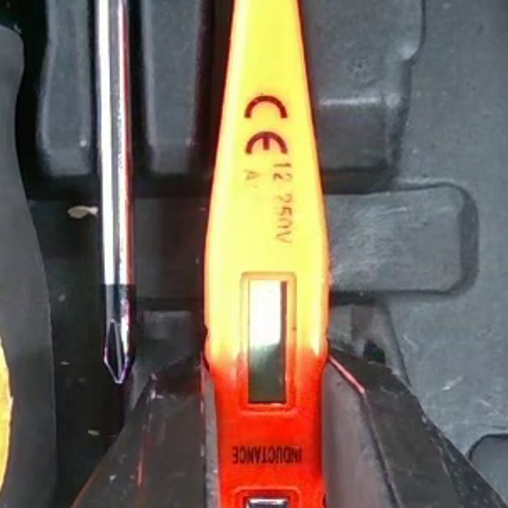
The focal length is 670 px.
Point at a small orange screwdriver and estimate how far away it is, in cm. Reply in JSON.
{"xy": [257, 289], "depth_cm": 9.1}
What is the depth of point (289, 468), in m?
0.09
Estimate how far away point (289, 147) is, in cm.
9.1
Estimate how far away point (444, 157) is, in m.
0.11
